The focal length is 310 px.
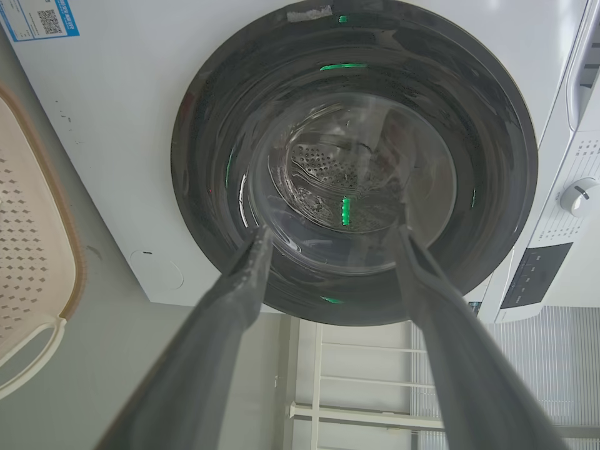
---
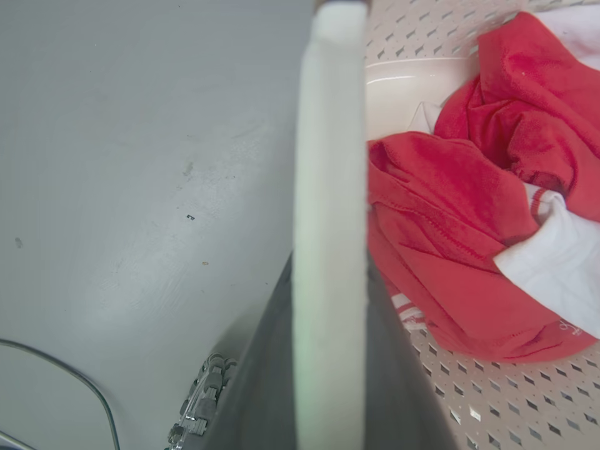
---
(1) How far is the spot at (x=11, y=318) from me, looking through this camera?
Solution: 41.6 cm
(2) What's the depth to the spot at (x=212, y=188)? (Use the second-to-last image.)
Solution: 45.6 cm
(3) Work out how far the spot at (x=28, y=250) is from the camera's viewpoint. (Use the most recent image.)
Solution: 39.9 cm
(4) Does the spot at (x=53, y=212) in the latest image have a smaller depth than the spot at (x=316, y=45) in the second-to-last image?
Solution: no
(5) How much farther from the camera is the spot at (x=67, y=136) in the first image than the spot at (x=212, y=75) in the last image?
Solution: 14.9 cm
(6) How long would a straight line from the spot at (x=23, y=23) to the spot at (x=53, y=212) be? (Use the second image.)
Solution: 22.2 cm
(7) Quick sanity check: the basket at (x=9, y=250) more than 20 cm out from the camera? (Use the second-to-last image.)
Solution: yes
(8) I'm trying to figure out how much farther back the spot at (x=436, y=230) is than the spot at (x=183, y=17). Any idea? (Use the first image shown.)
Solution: 8.5 cm
